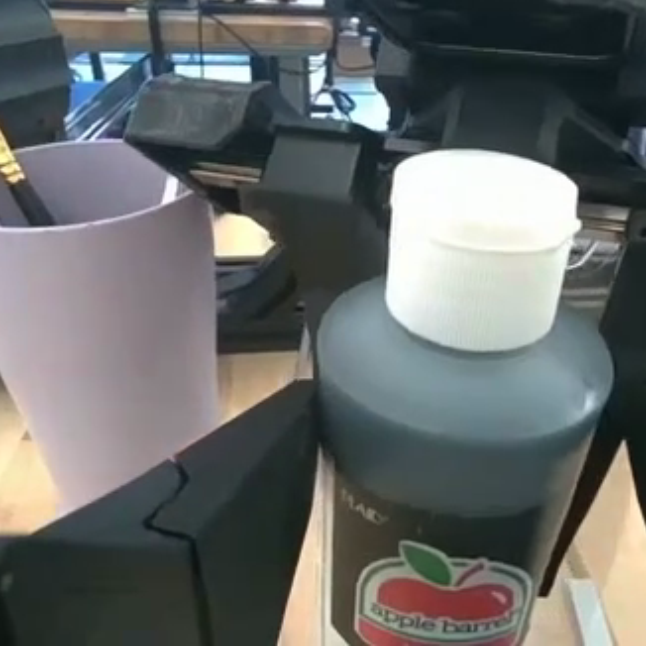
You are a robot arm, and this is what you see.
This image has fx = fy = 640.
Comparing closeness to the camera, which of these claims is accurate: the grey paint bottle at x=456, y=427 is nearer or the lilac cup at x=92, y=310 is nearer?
the grey paint bottle is nearer

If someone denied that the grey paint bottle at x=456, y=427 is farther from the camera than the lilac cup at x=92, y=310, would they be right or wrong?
right

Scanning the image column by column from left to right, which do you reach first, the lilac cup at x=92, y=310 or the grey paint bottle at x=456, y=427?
the lilac cup

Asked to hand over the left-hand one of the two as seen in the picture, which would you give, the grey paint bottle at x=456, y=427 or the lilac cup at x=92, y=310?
the lilac cup

